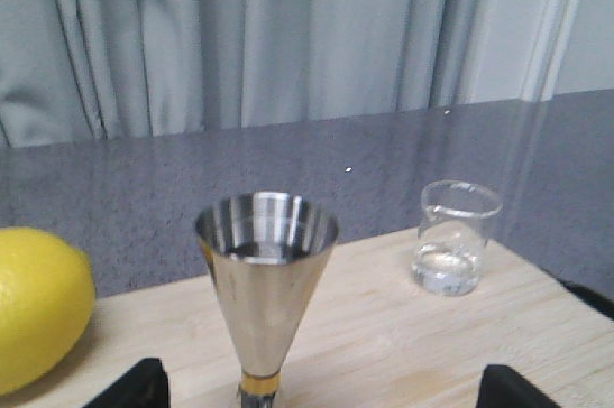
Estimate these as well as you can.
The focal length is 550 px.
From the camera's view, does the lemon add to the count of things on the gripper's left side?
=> Yes.
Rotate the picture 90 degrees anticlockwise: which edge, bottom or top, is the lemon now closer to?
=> Bottom.
